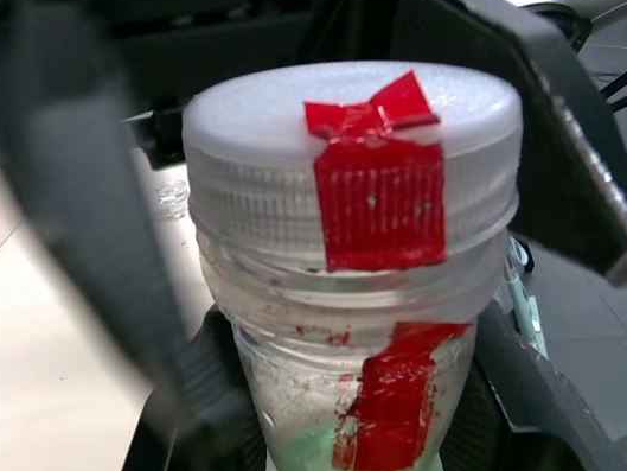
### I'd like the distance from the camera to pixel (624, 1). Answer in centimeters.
22.9 centimeters

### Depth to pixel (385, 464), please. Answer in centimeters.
6.2 centimeters

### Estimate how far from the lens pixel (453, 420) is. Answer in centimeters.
6.4 centimeters

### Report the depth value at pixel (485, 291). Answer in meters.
0.057 meters

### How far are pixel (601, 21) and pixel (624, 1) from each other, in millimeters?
12 millimeters

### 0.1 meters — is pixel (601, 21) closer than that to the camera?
no

